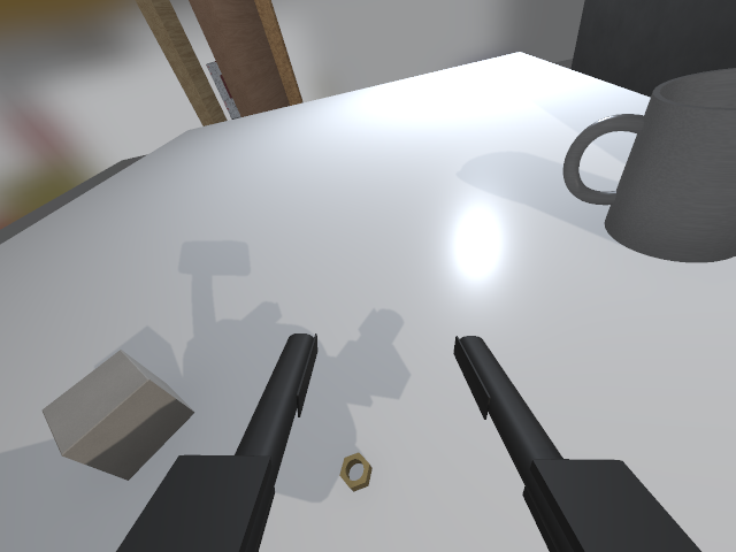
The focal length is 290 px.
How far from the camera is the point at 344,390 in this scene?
0.174 metres

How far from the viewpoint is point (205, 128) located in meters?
0.933

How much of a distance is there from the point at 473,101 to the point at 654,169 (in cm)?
45.0

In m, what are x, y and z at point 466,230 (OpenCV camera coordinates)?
(0.088, -0.041, 0.263)

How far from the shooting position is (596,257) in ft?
0.686

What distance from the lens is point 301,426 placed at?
0.164 meters

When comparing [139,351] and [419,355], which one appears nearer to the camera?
[419,355]

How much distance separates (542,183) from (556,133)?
0.432 feet

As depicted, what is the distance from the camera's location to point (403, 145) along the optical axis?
453 mm

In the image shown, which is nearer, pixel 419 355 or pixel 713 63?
pixel 419 355

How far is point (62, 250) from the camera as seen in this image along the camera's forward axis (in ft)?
1.406

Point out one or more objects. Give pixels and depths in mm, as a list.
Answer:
- nut (347, 467): 140 mm
- cube (116, 416): 148 mm
- mug (672, 171): 169 mm

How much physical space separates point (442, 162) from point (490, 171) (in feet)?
0.224

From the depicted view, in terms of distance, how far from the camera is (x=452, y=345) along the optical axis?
7.13 inches

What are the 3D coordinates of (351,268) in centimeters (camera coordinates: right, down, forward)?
(-1.5, -0.7, 25.7)

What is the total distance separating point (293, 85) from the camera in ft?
5.380

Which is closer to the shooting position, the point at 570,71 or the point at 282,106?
the point at 570,71

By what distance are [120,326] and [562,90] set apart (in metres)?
0.687
